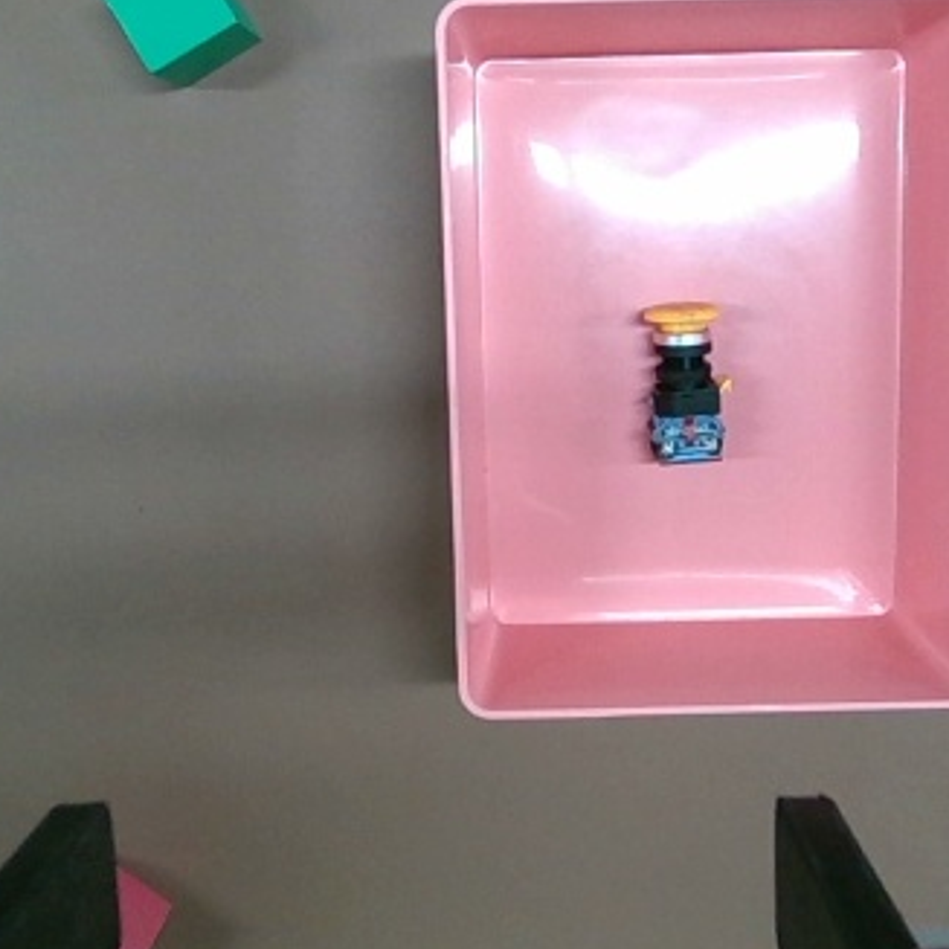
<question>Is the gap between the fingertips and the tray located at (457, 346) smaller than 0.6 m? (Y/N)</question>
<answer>Y</answer>
